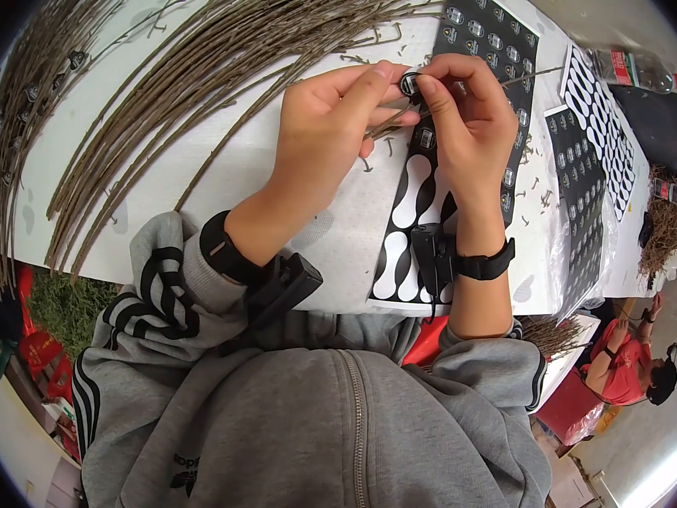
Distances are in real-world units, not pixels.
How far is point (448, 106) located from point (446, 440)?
24.9 cm

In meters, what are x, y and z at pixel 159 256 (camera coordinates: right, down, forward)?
(-0.137, 0.001, 0.166)

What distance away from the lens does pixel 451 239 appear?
0.238 m

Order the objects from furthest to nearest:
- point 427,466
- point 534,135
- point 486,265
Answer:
1. point 534,135
2. point 486,265
3. point 427,466

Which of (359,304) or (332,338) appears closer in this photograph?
(359,304)

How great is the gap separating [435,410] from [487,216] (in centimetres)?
16.3

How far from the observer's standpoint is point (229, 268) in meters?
0.179

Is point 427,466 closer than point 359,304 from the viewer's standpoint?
Yes

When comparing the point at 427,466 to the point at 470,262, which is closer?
the point at 427,466

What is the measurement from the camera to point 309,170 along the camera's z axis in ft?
0.491

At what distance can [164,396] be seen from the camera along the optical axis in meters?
0.141

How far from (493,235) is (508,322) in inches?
4.95

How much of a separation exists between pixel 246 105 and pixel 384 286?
226 millimetres

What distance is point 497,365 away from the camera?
21.8 centimetres

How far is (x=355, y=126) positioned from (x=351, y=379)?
172 millimetres

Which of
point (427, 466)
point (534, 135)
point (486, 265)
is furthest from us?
point (534, 135)

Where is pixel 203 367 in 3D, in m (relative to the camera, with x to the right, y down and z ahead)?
(-0.121, 0.100, 0.193)

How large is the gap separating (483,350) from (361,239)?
0.175 meters

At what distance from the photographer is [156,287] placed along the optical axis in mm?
145

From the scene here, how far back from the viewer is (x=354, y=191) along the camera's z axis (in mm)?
232

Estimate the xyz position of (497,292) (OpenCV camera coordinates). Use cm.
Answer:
(16.1, 3.9, 22.6)

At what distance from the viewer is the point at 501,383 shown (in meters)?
0.203

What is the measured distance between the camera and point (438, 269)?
0.784 ft
